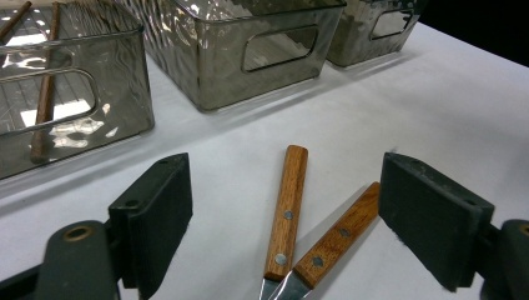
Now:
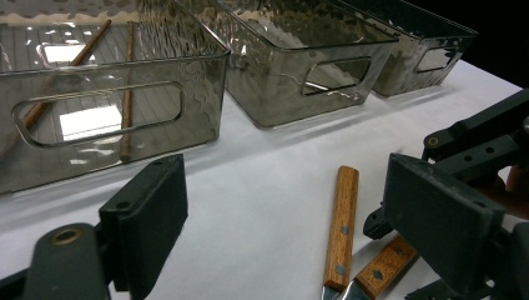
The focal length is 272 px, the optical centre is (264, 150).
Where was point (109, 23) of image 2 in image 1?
[28, 5]
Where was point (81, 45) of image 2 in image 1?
out of view
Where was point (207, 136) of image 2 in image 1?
[141, 127]
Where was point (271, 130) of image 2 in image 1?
[215, 113]
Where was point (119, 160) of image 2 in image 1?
[31, 163]
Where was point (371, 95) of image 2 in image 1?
[326, 67]
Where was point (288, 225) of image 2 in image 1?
[229, 216]
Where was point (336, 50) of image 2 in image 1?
[275, 19]
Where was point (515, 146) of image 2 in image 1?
moved
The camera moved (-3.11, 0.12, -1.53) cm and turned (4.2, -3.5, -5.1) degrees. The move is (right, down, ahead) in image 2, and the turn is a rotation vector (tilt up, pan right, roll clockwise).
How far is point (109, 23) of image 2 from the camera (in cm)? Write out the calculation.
Same point in image 1: (28, 5)
Lens distortion: small
Without the rotation = (28, 5) rotated by (-4.2, 3.5, 5.1) degrees = (75, 18)
Disparity in x = 75 - 109 = -34 px
Pixels from centre = 75 - 264 = -189 px
Depth = (focal length * move right - pixels from centre * move ahead) / disparity = (272 * (-3.11) - (-189) * (-1.53)) / (-34) = (-845.92 - 289.17) / (-34) = -1135.09 / (-34) = 33.4 cm
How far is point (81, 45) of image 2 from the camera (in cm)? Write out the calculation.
Same point in image 1: out of view, so can't triangulate
Depth: about 30.2 cm
